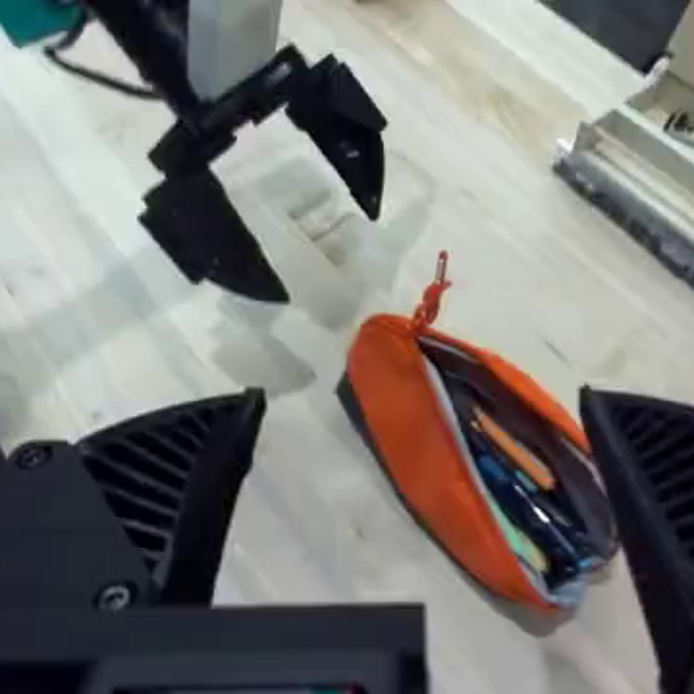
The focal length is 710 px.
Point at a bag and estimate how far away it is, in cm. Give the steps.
Pixel: (419, 413)
Edge pixels: (374, 315), (584, 583)
Size in the image = √((584 - 374)² + (583 - 315)²) = 340 px
Real size ≈ 21.9 cm
Distance from the camera = focal length · real size / size in the image = 710 · 21.9 / 340 = 45.7 cm
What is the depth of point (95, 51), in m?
0.740
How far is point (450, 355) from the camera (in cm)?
44.7
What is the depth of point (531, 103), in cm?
71.9
